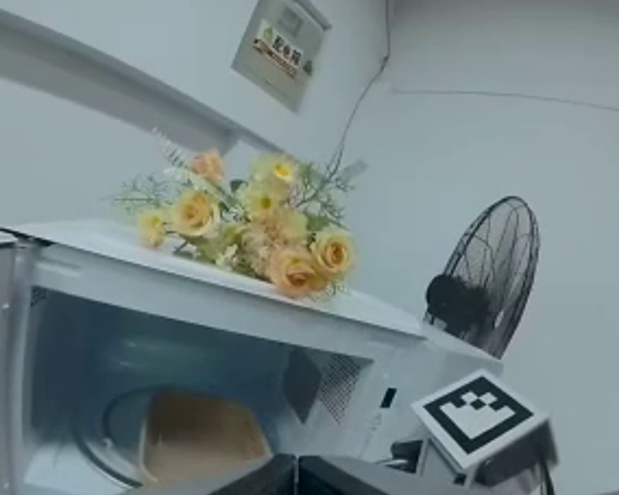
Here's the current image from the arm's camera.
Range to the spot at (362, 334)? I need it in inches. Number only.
10.7

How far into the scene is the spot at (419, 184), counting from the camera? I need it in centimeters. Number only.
173.9

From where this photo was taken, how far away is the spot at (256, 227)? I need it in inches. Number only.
11.0

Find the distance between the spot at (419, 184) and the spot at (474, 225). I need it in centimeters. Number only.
40.8

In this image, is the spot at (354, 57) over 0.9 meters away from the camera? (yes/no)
yes

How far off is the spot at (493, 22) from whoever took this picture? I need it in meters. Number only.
1.635

